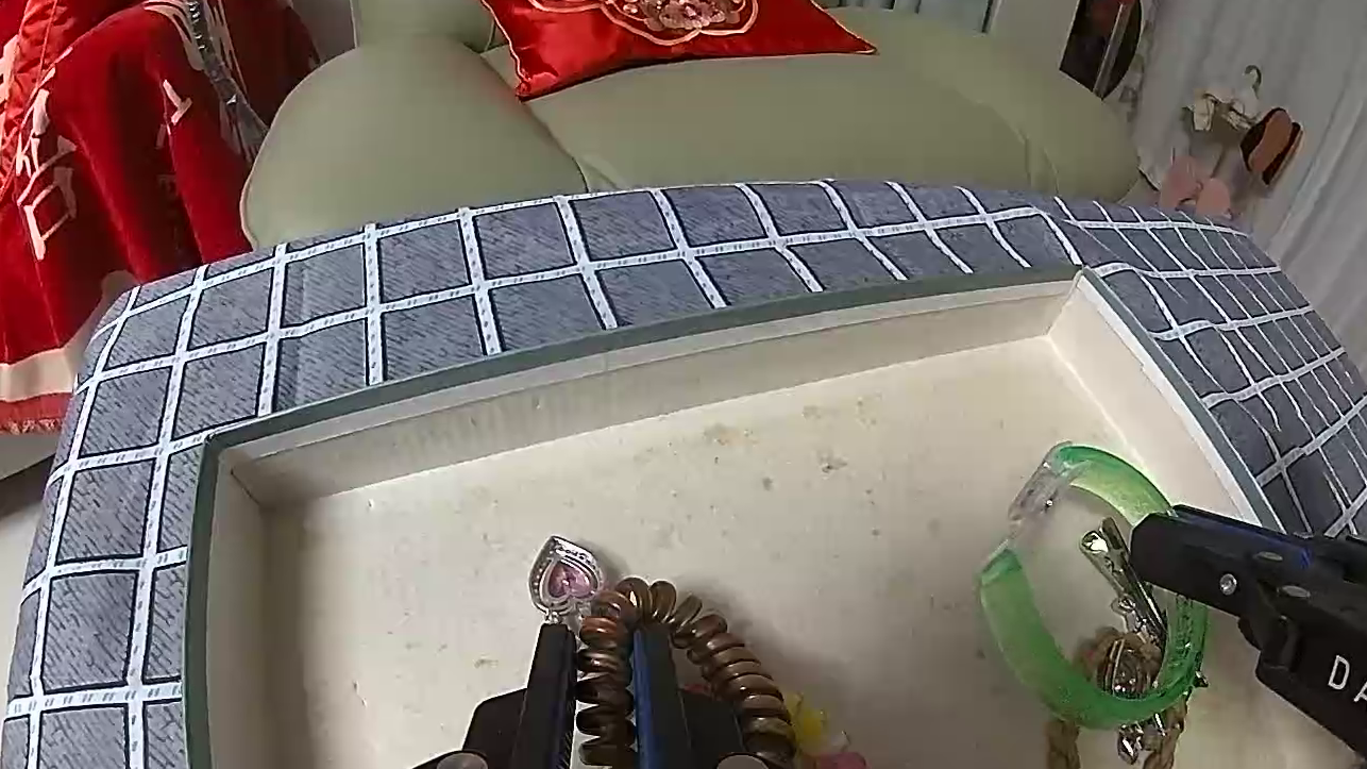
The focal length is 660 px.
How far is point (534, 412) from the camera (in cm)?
16.9
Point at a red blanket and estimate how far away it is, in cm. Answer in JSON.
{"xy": [118, 177], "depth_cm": 44.4}
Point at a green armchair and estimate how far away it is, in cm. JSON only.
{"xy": [407, 124], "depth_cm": 44.0}
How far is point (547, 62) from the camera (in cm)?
57.0
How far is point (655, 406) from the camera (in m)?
0.180
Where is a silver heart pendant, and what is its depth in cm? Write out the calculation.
Position in the image: (567, 575)
Edges: (542, 613), (585, 549)
Apparent span = √((585 − 542)² + (613 − 549)²) = 77 px
Actual span ≈ 1.8 cm
Distance = focal length × actual span / apparent span = 660 × 1.8 / 77 = 15.4 cm
